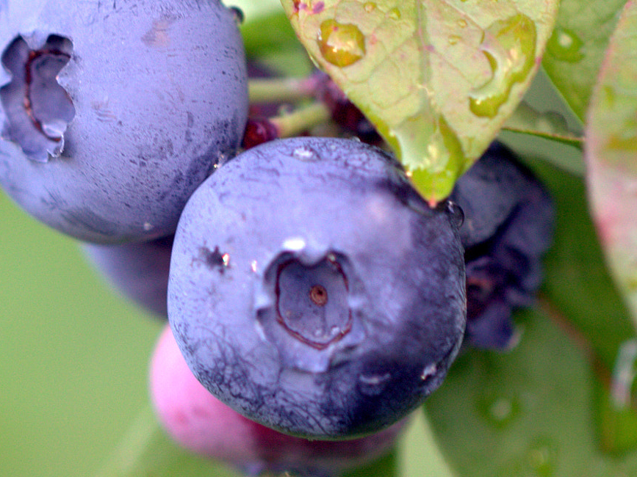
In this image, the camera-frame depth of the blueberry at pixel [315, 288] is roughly 71 millimetres.
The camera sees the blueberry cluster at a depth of 70 millimetres.
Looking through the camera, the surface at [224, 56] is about 76 millimetres away.
